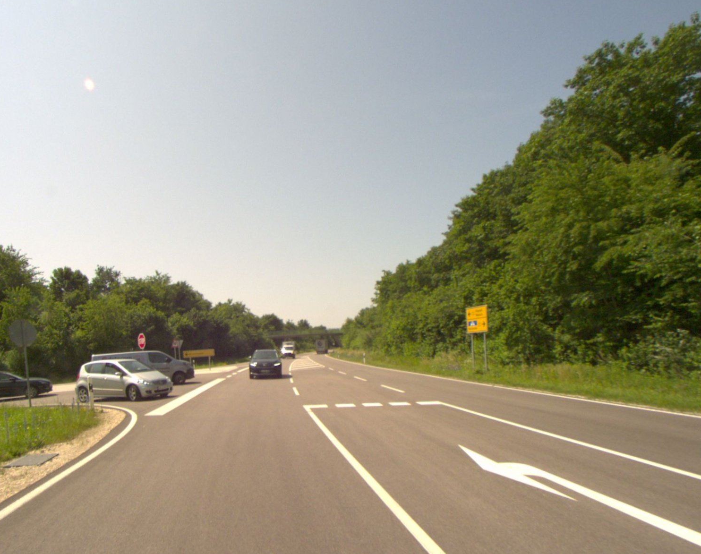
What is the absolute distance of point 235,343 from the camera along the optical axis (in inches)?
2723

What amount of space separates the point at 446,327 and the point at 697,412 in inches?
997

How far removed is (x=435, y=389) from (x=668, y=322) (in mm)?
8191

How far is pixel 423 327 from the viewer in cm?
4170

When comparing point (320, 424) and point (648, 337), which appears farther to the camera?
point (648, 337)

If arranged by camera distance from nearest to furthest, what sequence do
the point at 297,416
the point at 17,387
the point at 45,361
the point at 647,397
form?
1. the point at 297,416
2. the point at 647,397
3. the point at 17,387
4. the point at 45,361

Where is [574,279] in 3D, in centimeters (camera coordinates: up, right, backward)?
(-40, 976, -2267)

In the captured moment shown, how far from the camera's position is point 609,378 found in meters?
15.7

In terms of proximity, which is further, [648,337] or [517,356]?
[517,356]

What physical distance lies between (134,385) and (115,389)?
90 cm

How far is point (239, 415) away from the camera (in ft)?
34.7

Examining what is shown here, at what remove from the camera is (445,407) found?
1189 cm

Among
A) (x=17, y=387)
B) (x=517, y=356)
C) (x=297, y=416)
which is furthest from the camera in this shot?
(x=517, y=356)

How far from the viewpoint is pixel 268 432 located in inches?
327

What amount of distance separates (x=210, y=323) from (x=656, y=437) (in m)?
55.8

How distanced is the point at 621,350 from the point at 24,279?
171ft

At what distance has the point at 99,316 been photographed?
1522 inches

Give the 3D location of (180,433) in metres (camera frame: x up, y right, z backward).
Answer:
(-3.22, -3.57, -8.11)

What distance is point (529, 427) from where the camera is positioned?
29.9 feet

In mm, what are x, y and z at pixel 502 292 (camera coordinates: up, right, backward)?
(-1126, 8284, -27518)

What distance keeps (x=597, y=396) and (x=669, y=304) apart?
616 cm

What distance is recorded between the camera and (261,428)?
8.80m

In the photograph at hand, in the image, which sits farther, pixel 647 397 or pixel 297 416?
pixel 647 397
